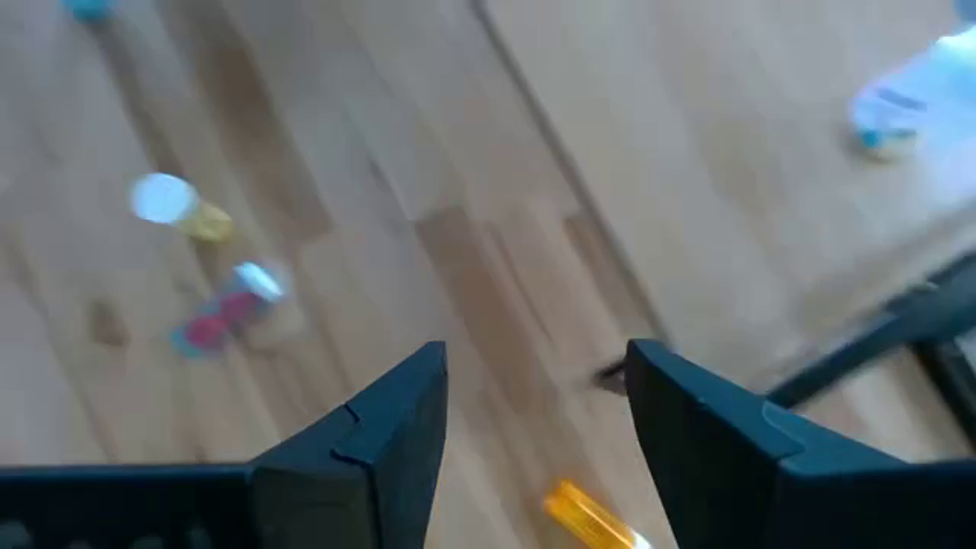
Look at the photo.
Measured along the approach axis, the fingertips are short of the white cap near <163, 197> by 16.0cm.
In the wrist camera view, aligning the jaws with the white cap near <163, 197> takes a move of 18.7cm to the left and 0.3cm up.
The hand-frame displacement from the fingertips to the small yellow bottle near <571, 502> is 3.6cm to the right, 19.3cm down and 15.0cm forward.
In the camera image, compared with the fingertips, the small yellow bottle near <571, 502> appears lower.
